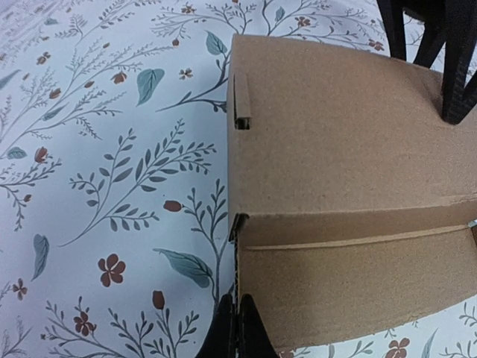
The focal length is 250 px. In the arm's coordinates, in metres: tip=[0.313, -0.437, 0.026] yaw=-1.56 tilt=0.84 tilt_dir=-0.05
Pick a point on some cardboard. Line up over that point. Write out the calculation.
Cardboard: at (353, 188)
Spot straight below the gripper: (233, 301)
Error right in the image ≈ 0.038 m
Error up in the image ≈ 0.040 m
Image right, in the arm's axes = (cos(yaw), sin(yaw)) = (cos(-1.56), sin(-1.56)) = (0.011, -1.000)
Image up, in the arm's axes = (-sin(yaw), cos(yaw)) = (1.000, 0.011)
Move = error right × image right + error up × image up = 0.038 × (0.011, -1.000) + 0.040 × (1.000, 0.011) = (0.040, -0.038) m
New position = tip + move = (0.313, -0.437) + (0.040, -0.038) = (0.353, -0.475) m
Length of the move = √(0.040² + (-0.038)²) = 0.055 m
Lined up to begin with (within 0.02 m)? 0.055 ≥ 0.02, so no
